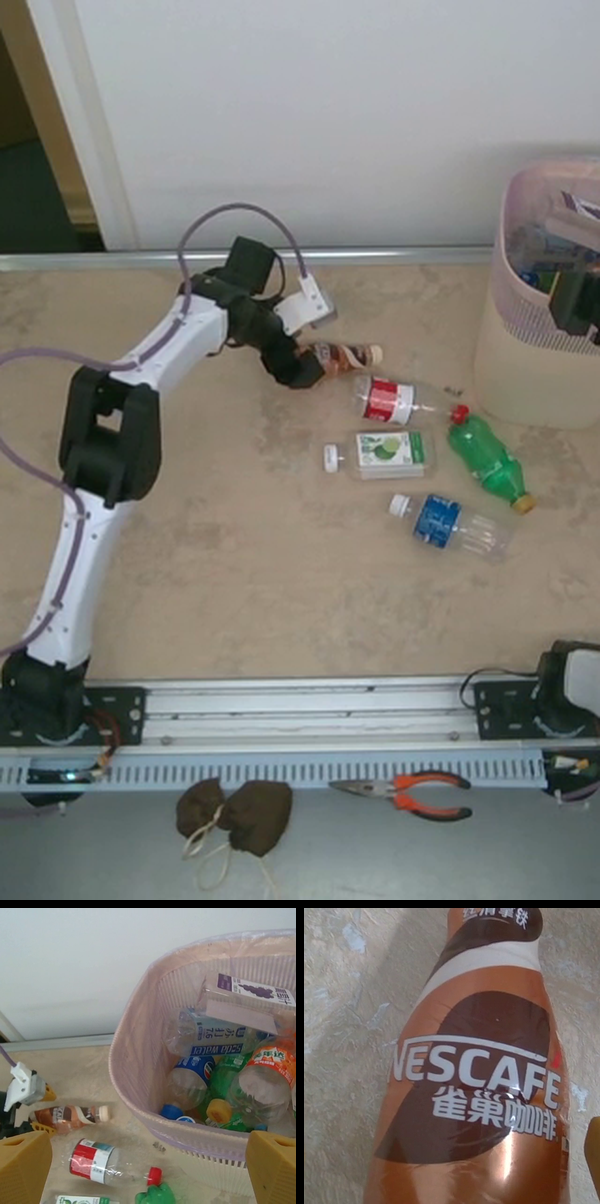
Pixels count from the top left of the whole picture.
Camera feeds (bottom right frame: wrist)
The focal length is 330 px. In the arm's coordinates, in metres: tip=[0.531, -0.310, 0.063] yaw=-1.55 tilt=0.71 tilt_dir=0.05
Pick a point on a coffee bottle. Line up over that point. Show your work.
Coffee bottle: pixel (479, 1067)
Where the gripper would land: (440, 1133)
Error right in the image ≈ 0.010 m
Error up in the image ≈ 0.017 m
Image right, in the arm's axes = (cos(yaw), sin(yaw)) = (cos(-1.55), sin(-1.55)) = (0.021, -1.000)
Image up, in the arm's axes = (-sin(yaw), cos(yaw)) = (1.000, 0.021)
Move = error right × image right + error up × image up = 0.010 × (0.021, -1.000) + 0.017 × (1.000, 0.021) = (0.017, -0.010) m
Target = tip + move = (0.531, -0.310) + (0.017, -0.010) = (0.548, -0.320) m
Length of the move = √(0.017² + (-0.010)²) = 0.01972 m
Lined up before moving (within 0.02 m)? 0.01972 < 0.02, so yes
